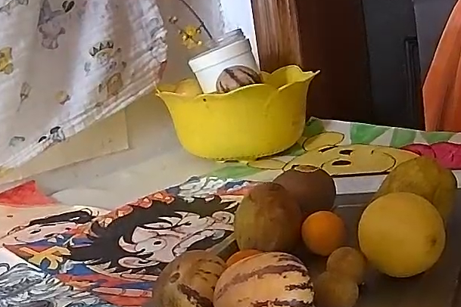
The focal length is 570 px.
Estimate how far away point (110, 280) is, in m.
0.433
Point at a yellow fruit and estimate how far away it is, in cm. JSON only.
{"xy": [402, 230], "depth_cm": 33.1}
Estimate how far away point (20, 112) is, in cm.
63.8
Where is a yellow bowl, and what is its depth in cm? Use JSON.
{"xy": [255, 121], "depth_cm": 66.7}
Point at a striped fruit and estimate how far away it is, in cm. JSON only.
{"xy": [263, 295], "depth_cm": 28.9}
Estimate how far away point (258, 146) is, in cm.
69.0
